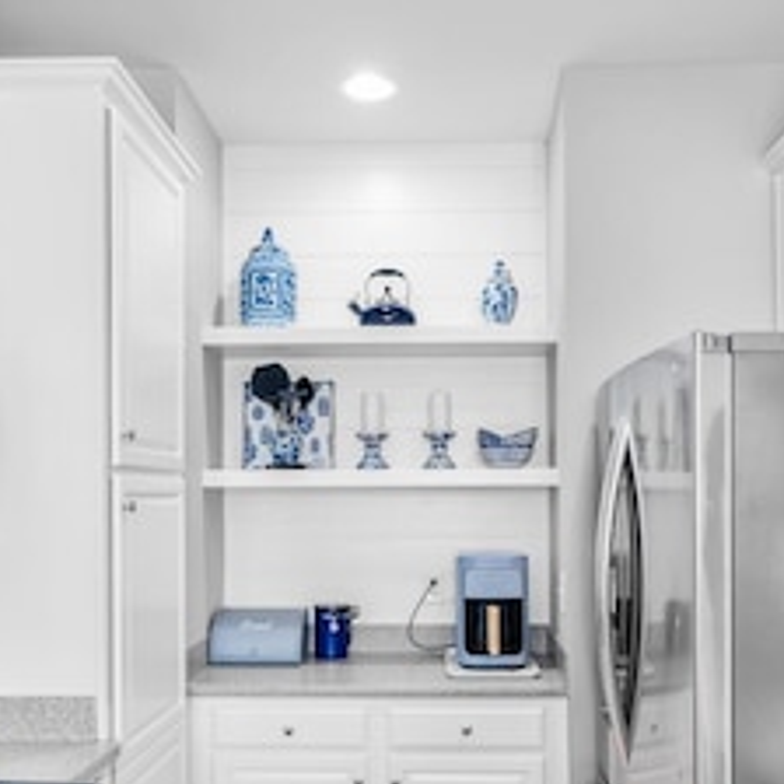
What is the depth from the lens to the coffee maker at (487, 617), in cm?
336.9
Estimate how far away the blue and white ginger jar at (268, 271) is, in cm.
355.1
